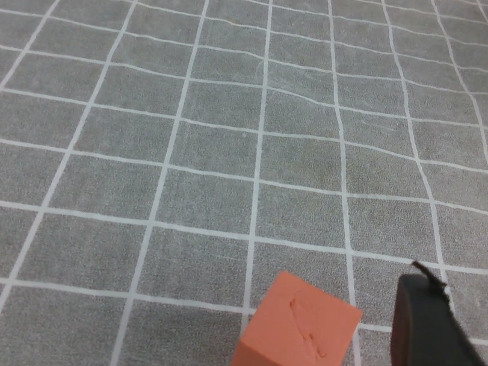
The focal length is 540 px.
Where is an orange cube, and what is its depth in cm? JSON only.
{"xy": [296, 333], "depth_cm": 18.4}
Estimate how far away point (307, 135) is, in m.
0.314
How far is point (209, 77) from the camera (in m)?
0.332
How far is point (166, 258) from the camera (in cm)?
23.4
